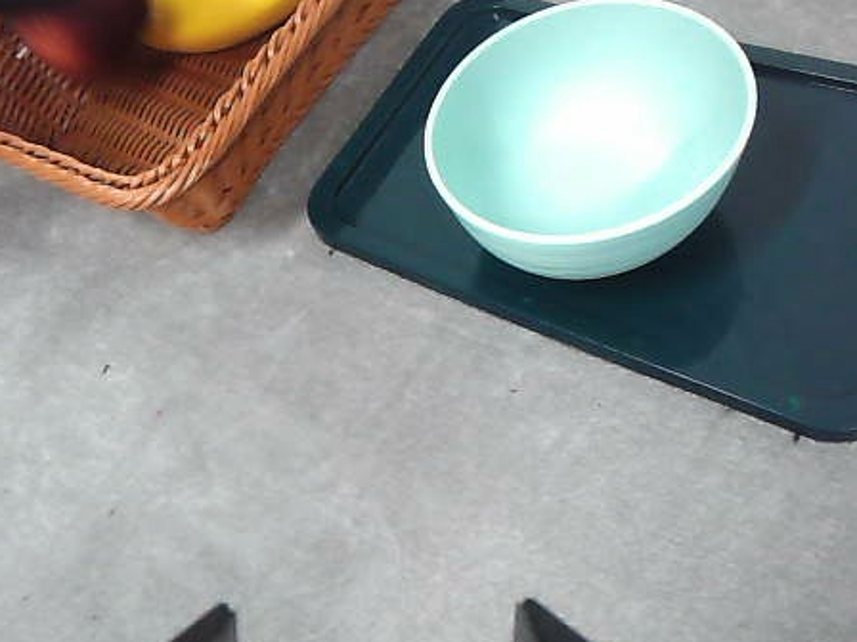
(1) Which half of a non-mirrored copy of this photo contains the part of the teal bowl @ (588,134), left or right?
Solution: right
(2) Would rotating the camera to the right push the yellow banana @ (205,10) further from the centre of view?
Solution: yes
